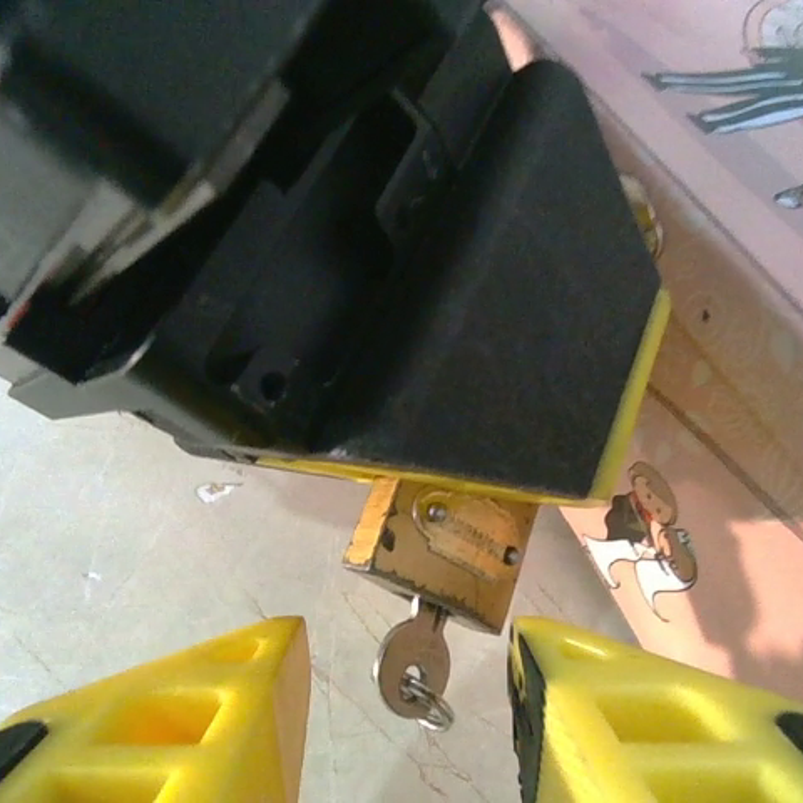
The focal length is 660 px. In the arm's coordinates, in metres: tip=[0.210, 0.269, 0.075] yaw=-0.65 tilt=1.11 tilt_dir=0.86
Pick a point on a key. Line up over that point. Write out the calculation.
Key: pixel (412, 670)
Spot straight below the gripper: (403, 665)
Offset right in the image ~ 0.002 m
Offset up in the image ~ 0.000 m
Image right, in the arm's axes = (cos(yaw), sin(yaw)) = (cos(-0.65), sin(-0.65)) = (0.796, -0.605)
Image up, in the arm's axes = (-sin(yaw), cos(yaw)) = (0.605, 0.796)
Move = offset right * image right + offset up * image up = 0.002 * (0.796, -0.605) + 0.000 * (0.605, 0.796) = (0.002, -0.001) m
Goal = tip + move = (0.210, 0.269) + (0.002, -0.001) = (0.212, 0.268) m
Length of the move = sqrt(0.002**2 + (-0.001)**2) = 0.002 m
Lined up before the move (within 0.02 m)? 0.002 < 0.02, so yes
